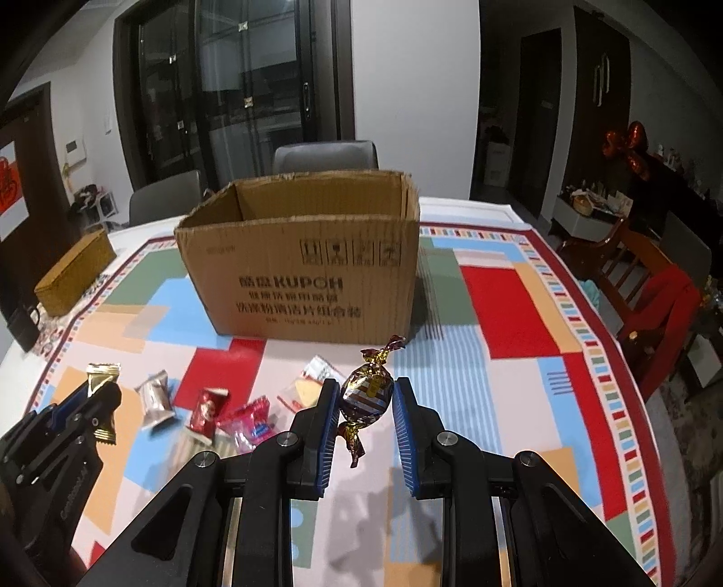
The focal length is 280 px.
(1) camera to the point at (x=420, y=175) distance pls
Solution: 49.5 inches
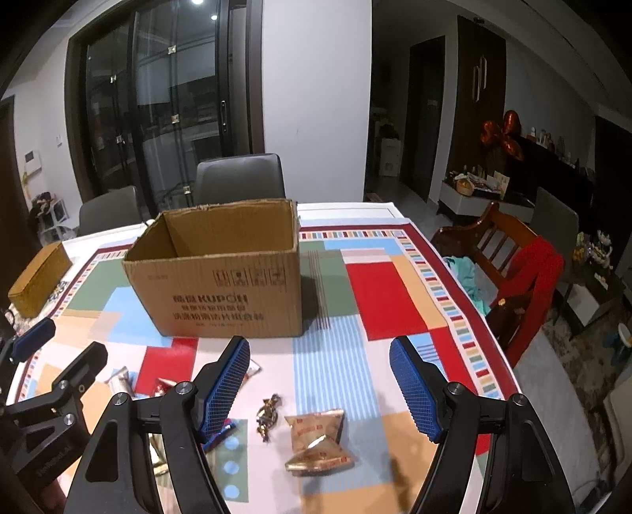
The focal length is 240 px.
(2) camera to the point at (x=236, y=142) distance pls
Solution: 50.0 inches
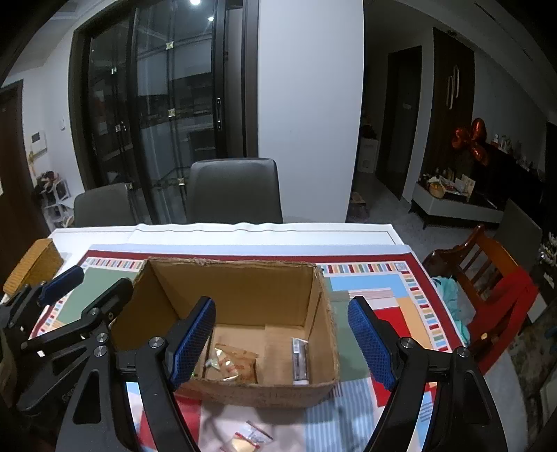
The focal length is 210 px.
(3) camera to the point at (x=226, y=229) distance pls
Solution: 22.9 inches
